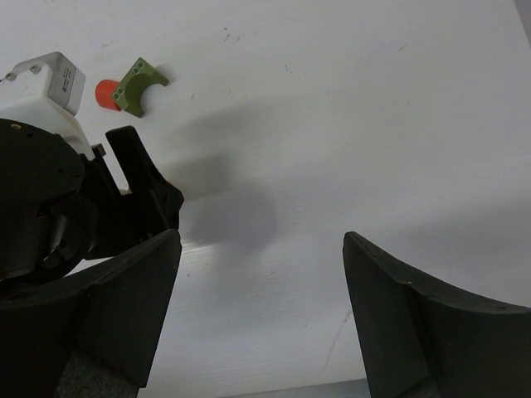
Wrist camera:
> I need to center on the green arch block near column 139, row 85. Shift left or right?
left
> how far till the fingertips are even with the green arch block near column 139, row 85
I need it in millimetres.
273
